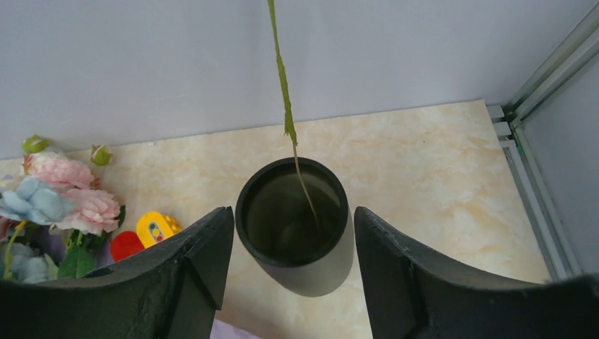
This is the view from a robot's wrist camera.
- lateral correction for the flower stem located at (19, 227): Left
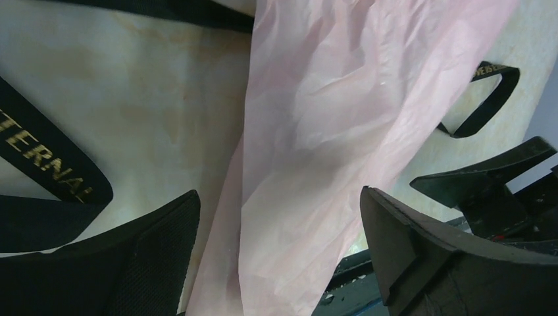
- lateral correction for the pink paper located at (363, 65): Right
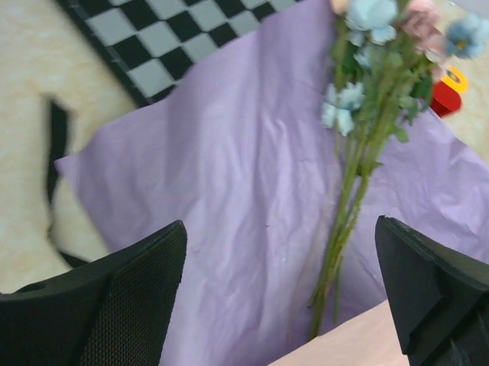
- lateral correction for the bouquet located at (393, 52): Right
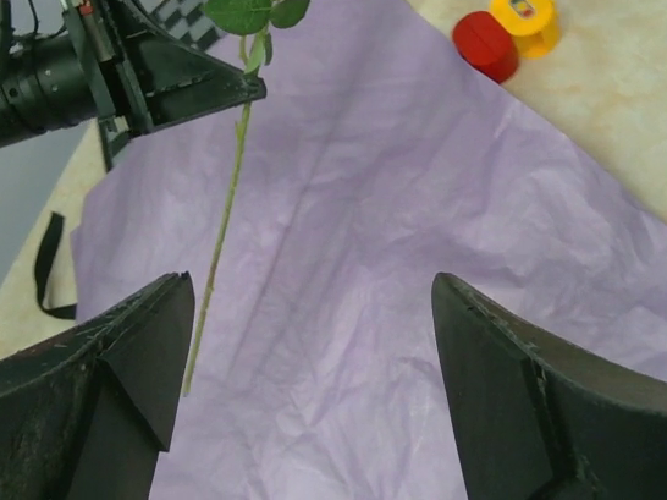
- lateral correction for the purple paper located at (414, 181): Right
